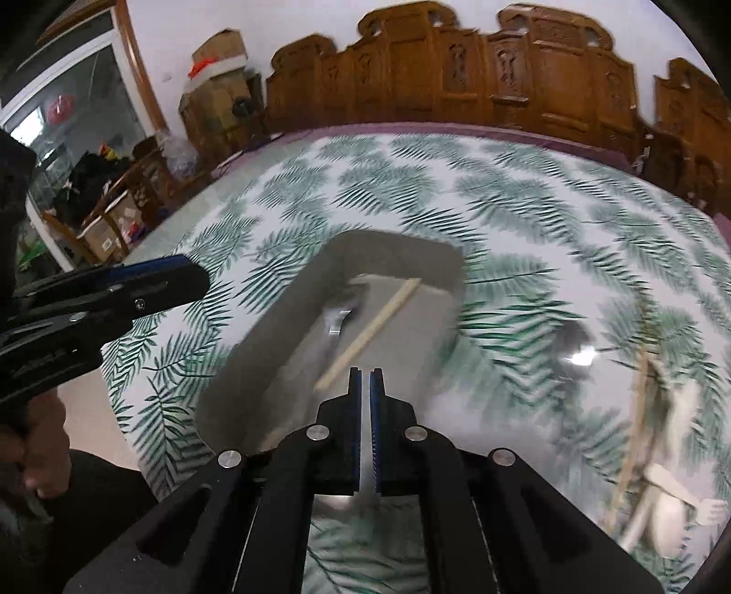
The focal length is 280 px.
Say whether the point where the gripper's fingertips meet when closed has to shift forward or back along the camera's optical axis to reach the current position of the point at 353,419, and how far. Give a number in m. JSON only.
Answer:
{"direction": "back", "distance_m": 0.041}

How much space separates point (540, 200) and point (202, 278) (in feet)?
1.331

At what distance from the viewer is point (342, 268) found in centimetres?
26.6

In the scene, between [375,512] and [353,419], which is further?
[375,512]

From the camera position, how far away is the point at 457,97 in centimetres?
93.6

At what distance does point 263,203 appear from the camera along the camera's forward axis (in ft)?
1.593

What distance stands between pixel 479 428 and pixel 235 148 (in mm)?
1952

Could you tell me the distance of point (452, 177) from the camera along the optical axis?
1.307 ft

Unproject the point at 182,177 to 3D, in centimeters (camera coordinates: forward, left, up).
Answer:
(136.3, 114.7, 82.8)

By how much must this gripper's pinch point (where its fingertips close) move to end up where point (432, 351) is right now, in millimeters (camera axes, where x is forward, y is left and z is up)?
(80, -51, 4)

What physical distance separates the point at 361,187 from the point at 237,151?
1.496 m

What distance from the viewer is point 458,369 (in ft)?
0.647

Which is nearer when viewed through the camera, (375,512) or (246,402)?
(375,512)

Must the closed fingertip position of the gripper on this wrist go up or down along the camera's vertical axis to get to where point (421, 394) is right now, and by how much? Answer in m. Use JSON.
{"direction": "down", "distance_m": 0.024}

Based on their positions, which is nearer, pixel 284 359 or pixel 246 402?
pixel 246 402

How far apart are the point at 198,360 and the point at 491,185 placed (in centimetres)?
44.9

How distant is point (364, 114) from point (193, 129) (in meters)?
1.215

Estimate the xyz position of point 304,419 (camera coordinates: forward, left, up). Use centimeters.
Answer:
(19.3, 4.3, -8.2)

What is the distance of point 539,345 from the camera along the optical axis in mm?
191

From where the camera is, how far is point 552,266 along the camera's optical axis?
9.43 inches

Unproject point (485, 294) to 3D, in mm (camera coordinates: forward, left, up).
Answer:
(237, -109, 13)

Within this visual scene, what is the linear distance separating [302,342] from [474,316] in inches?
5.86

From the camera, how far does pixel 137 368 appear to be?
10.61 inches

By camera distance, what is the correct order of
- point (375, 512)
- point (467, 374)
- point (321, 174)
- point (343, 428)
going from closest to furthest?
point (343, 428) → point (375, 512) → point (467, 374) → point (321, 174)

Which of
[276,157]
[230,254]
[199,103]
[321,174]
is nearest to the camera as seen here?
[230,254]

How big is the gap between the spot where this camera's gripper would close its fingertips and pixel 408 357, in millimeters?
88

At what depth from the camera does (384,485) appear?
67mm
